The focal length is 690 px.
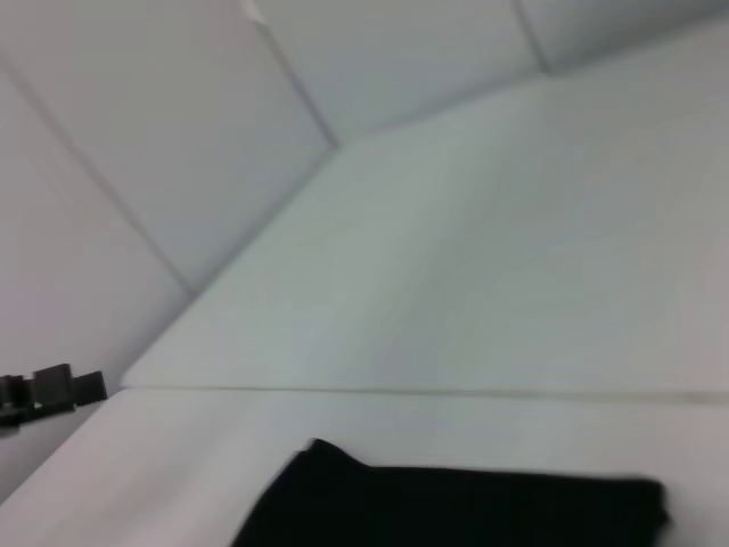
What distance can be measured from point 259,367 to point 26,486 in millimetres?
296

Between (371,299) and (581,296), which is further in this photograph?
(371,299)

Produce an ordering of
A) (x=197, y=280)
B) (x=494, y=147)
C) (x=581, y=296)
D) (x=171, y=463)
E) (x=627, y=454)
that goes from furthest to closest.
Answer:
(x=197, y=280)
(x=494, y=147)
(x=171, y=463)
(x=581, y=296)
(x=627, y=454)

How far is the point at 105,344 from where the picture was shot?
89.6 cm

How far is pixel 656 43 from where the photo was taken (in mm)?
839

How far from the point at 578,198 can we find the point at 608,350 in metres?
0.217

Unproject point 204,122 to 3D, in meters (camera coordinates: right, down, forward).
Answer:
(-0.240, -0.221, 1.001)

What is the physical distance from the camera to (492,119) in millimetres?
916

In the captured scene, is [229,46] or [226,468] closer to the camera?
[226,468]

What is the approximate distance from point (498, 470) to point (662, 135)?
389 mm

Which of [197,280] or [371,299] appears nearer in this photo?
[371,299]

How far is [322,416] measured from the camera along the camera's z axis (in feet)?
1.854

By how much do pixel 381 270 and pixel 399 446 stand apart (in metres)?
0.273

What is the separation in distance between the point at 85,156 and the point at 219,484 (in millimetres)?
512

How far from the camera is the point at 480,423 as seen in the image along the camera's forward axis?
0.464 metres

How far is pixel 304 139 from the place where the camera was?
1136 millimetres

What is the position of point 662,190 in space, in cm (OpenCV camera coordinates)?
(24.1, -7.0, 57.6)

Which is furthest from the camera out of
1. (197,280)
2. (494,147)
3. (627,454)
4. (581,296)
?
(197,280)

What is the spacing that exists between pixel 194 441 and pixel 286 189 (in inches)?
21.63

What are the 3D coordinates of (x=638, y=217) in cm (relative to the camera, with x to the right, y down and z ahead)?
(21.7, -4.7, 56.5)

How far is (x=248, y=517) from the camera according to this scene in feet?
1.655

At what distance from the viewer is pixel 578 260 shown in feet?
1.834

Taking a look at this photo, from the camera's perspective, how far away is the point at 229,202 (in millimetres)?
1029
